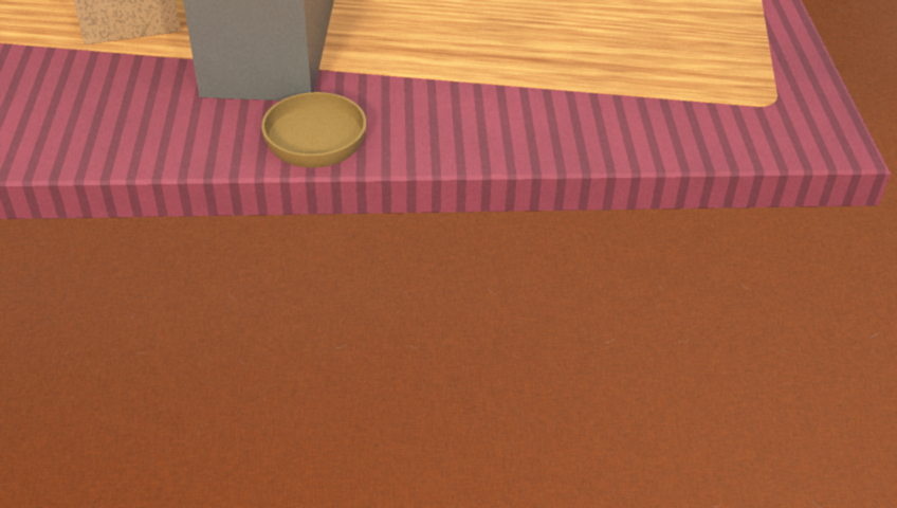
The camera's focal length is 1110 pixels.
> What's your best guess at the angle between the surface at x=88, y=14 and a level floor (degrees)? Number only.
90
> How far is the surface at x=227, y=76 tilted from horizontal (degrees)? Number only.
90
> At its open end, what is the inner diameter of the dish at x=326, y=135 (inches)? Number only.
2.4
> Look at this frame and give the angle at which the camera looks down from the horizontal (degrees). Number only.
44
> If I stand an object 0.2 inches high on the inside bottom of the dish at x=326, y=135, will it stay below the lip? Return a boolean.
True
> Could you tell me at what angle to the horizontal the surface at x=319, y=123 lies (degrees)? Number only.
0
